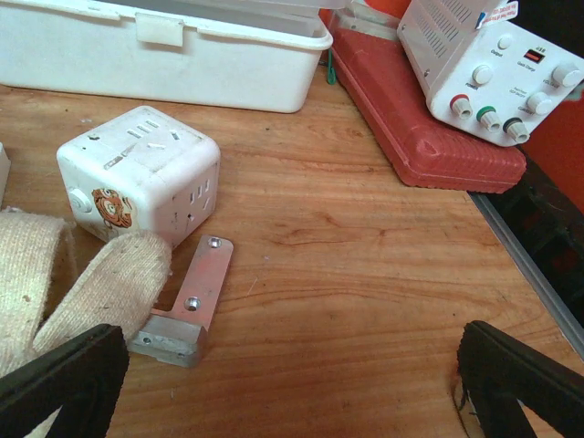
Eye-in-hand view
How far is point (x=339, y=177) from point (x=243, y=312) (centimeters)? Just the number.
14.3

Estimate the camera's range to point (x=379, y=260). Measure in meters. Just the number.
0.232

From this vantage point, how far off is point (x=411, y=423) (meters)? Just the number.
0.166

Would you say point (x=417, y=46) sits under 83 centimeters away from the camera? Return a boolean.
true

